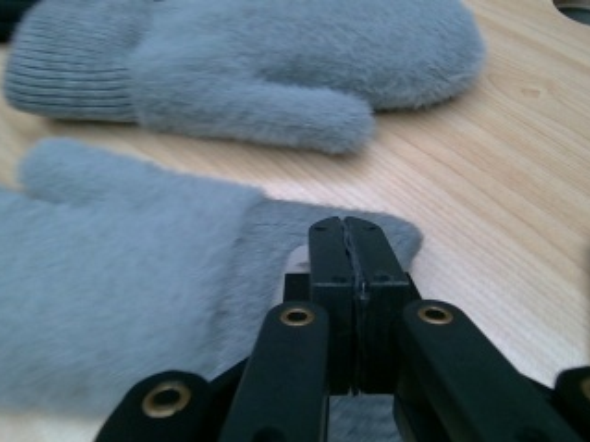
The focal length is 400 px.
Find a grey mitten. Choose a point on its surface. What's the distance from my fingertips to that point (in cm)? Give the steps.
Where the fingertips would meet: pixel (340, 245), depth: about 11.2 cm
Grey mitten: pixel (263, 71), depth: about 18.4 cm
Forward = object depth - fingertip depth = 18.4 - 11.2 = 7.2 cm
Right of the fingertips: about -2.9 cm
Down from the fingertips: about -7.6 cm
Straight-line distance = sqrt(forward^2 + right^2 + down^2) = sqrt(7.2^2 + (-2.9)^2 + (-7.6)^2) = 10.9 cm
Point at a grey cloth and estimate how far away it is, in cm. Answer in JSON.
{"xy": [100, 274], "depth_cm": 15.1}
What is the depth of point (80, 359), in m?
0.13
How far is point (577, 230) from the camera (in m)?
0.17
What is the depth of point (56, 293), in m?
0.15
